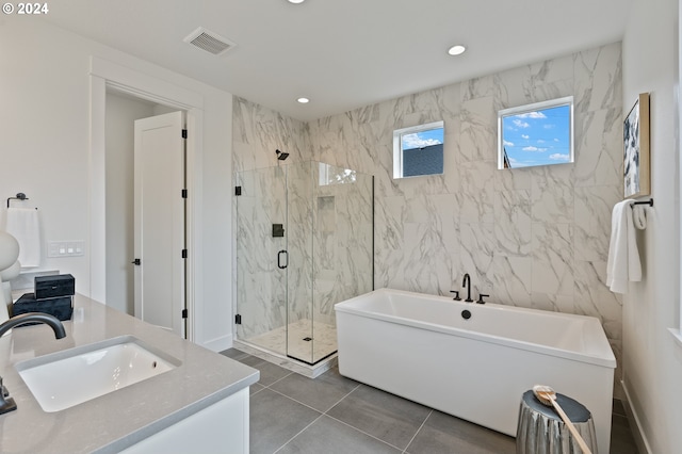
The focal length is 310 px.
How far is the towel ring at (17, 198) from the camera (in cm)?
210.7
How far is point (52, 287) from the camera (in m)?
1.749
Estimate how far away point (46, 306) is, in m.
1.619
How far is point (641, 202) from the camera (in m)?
1.725
